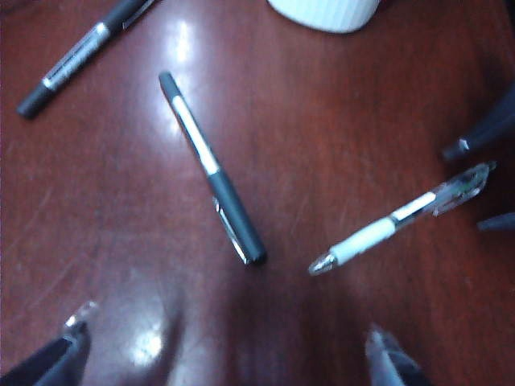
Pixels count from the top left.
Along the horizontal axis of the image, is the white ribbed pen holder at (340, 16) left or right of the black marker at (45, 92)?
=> right
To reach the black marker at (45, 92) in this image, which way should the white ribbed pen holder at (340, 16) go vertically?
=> down
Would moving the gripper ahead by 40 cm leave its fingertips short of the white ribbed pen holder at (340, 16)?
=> no
